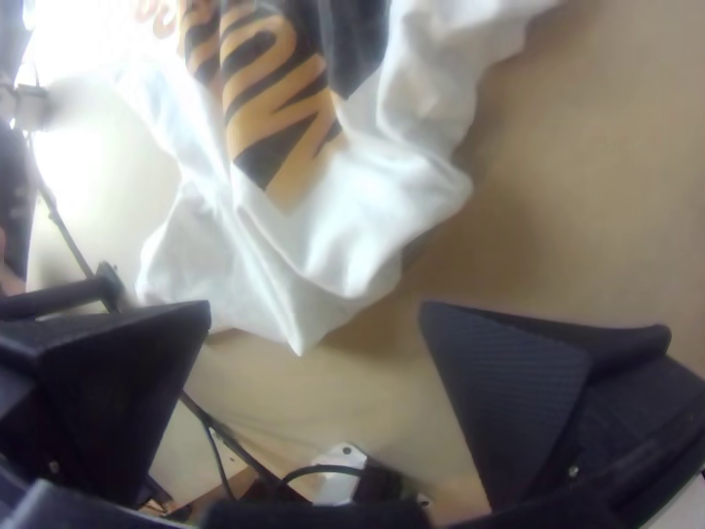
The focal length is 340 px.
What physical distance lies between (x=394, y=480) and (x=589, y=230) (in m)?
0.25

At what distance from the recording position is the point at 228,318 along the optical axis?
232mm

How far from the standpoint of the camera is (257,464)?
30.2 centimetres

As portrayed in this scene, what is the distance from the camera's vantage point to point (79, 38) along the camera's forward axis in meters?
0.28

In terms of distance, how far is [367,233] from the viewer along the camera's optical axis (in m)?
0.17

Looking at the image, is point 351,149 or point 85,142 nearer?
point 351,149

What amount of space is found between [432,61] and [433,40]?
13 millimetres

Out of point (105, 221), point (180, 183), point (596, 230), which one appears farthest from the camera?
point (105, 221)

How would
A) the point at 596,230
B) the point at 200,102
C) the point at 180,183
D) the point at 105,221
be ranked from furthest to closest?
1. the point at 105,221
2. the point at 180,183
3. the point at 200,102
4. the point at 596,230

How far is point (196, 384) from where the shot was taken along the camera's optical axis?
0.30 metres

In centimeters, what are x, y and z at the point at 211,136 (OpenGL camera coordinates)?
(-10.3, 9.3, -21.9)

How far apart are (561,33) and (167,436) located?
0.57m

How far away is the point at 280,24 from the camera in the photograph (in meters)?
0.20

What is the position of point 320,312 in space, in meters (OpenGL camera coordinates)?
(-0.019, -0.030, -0.208)

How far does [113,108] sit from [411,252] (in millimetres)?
344

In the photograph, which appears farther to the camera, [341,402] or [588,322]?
[341,402]

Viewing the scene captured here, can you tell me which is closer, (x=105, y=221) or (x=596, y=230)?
(x=596, y=230)

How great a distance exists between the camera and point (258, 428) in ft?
0.95

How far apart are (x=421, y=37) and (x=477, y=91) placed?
5.8cm

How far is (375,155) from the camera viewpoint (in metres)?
0.18

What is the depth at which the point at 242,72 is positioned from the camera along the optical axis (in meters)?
0.20

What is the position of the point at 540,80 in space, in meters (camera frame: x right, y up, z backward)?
(0.131, 0.116, -0.175)

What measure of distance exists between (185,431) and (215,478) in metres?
0.08
